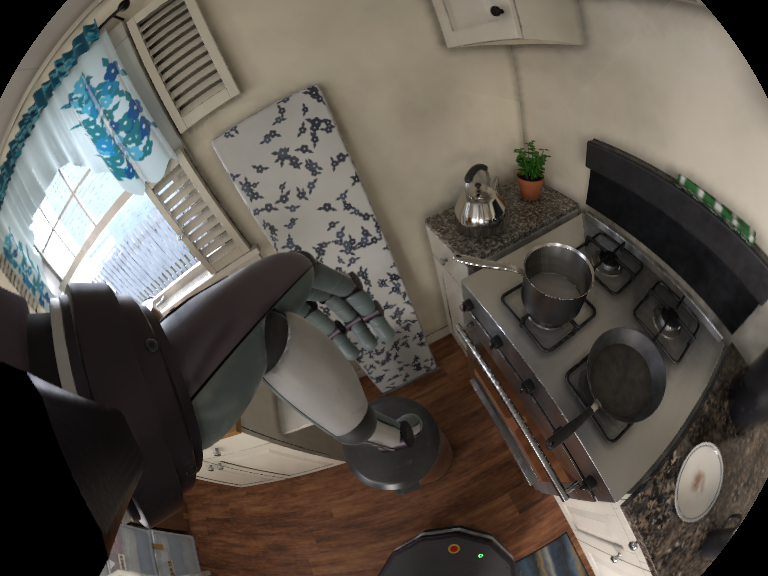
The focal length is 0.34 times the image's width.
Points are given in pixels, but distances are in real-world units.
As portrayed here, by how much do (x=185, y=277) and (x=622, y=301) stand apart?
1.531 m

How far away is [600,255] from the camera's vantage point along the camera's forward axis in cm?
60.8

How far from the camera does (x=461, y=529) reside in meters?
0.743

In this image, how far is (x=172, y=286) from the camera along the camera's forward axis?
2.736 feet

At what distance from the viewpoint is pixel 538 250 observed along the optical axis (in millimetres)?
562

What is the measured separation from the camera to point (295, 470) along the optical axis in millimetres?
1065

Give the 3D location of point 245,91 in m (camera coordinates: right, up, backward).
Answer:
(-0.398, 0.564, -0.513)

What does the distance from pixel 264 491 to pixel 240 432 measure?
3.831 ft

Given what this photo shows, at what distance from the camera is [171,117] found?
18.03 inches

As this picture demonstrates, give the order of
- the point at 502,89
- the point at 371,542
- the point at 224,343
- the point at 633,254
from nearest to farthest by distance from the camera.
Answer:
1. the point at 224,343
2. the point at 633,254
3. the point at 502,89
4. the point at 371,542

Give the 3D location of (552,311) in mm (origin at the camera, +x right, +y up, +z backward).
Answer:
(375, -52, -489)

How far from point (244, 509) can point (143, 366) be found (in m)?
2.075

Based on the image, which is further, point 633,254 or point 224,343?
point 633,254

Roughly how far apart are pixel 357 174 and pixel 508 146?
0.686 meters

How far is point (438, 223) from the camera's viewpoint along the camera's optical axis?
94.4cm

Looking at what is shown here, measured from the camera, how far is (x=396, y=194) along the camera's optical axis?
91.1 cm

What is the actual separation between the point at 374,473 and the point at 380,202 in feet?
2.989

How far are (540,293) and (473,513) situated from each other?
1.189 metres

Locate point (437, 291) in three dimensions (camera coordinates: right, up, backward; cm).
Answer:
(28.2, -1.8, -134.0)

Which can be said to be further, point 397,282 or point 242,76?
point 397,282

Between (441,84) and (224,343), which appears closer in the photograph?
(224,343)

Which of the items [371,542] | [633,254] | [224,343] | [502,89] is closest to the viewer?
[224,343]

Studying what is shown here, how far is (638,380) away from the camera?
1.136ft
